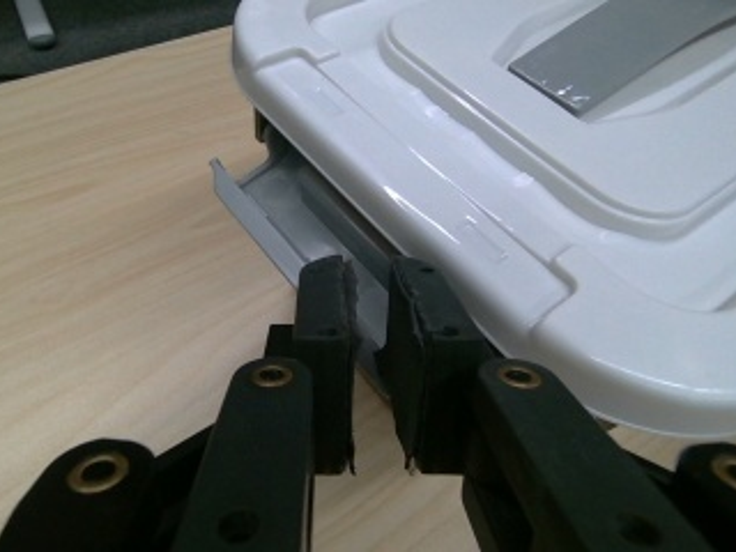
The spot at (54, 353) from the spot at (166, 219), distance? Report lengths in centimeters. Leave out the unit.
8.8
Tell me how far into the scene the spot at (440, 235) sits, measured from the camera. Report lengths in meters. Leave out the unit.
0.101
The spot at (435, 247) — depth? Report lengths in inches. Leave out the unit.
4.0
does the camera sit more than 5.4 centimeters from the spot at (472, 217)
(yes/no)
Yes.
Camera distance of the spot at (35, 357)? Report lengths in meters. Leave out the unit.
0.205
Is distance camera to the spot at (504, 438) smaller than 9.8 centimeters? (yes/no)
Yes.
